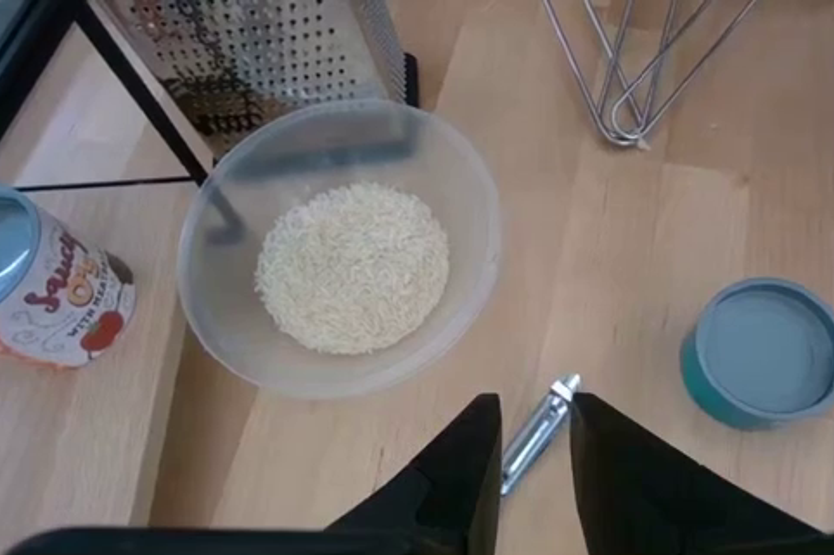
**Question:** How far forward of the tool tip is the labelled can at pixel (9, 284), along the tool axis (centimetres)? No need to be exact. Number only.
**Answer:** 10

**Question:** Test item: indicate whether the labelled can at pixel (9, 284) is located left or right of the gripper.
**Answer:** left

